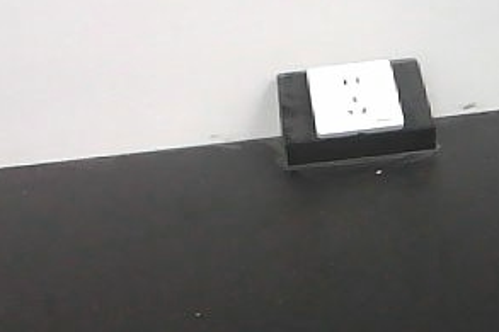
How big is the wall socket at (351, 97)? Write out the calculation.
Physical size ≈ 8.6 cm
Edge pixels: (312, 103), (398, 92)
Size in the image = sqrt((398 - 312)^2 + (103 - 92)^2) = 87 px
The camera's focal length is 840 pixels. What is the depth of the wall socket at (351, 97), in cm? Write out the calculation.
Depth = focal length * physical size / size in the image = 840 * 8.6 / 87 = 83.0 cm
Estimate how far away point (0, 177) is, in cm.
86.5
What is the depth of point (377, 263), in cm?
63.0
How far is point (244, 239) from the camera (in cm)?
68.7
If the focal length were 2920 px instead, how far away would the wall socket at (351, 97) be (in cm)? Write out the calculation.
Depth = focal length * physical size / size in the image = 2920 * 8.6 / 87 = 288.6 cm
